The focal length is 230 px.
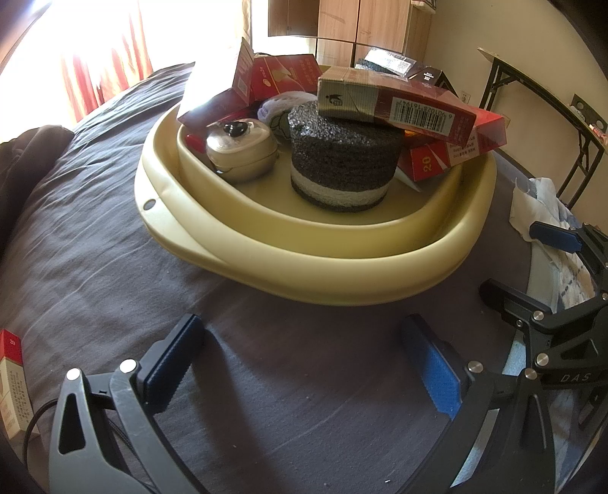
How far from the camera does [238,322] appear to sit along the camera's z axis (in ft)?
0.40

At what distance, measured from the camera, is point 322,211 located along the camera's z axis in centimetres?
13.0

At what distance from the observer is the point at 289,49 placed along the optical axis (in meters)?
1.40

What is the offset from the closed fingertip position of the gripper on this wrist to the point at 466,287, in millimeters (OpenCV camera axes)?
(119, -8, 6)

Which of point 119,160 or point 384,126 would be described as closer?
point 384,126

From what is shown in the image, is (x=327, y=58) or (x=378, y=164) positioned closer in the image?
(x=378, y=164)

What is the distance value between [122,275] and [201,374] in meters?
0.09

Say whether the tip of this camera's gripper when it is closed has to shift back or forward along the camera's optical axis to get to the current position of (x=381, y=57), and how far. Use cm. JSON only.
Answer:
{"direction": "forward", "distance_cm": 8.0}

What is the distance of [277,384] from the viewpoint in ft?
0.34

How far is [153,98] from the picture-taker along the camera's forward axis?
30.3 centimetres

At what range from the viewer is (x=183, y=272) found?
0.448 feet

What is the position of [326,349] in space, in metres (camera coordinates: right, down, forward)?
(0.013, 0.052, 0.115)

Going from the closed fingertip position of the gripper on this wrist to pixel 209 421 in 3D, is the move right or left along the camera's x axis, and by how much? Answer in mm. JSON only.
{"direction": "left", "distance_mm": 47}

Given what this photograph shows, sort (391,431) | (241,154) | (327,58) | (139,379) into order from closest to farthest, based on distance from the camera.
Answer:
(139,379)
(391,431)
(241,154)
(327,58)

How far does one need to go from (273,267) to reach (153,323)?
96 mm

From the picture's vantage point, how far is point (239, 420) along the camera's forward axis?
9.2 cm

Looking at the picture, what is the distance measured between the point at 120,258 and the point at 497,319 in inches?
11.19

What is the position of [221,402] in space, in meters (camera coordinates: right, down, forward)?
(-0.041, 0.078, 0.096)

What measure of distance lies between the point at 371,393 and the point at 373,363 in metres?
0.02

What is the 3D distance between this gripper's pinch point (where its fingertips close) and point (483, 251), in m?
0.16

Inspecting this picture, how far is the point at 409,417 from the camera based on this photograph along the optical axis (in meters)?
0.09

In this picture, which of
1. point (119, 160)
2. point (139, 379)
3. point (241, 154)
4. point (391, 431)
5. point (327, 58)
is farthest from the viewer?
point (327, 58)

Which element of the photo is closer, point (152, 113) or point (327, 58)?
point (152, 113)

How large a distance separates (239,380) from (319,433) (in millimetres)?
49

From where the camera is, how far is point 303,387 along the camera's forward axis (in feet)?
0.34

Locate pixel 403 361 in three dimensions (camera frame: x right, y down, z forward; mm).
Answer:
(56, 61, 110)

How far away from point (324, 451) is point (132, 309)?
5.50 inches
